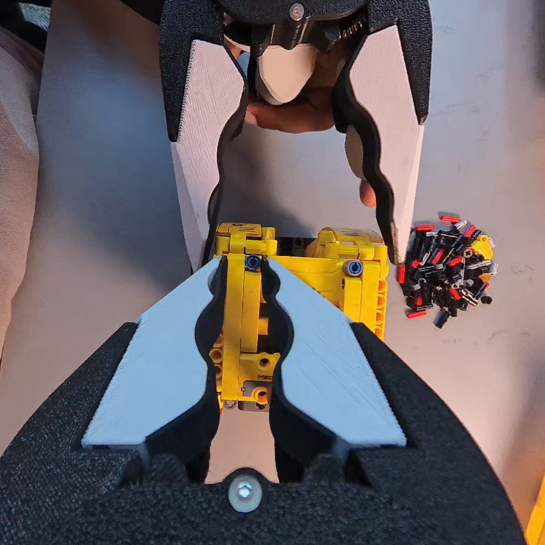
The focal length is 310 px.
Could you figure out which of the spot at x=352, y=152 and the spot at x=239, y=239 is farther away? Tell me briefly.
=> The spot at x=352, y=152 is deeper.
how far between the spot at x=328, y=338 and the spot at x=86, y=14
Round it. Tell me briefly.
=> It's about 31 centimetres.
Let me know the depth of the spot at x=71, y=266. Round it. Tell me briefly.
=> Somewhere near 23 centimetres.
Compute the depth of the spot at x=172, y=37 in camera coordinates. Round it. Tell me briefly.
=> 13 centimetres.
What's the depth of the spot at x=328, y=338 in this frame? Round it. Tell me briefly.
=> I'd estimate 9 centimetres.
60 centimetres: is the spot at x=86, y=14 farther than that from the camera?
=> No.
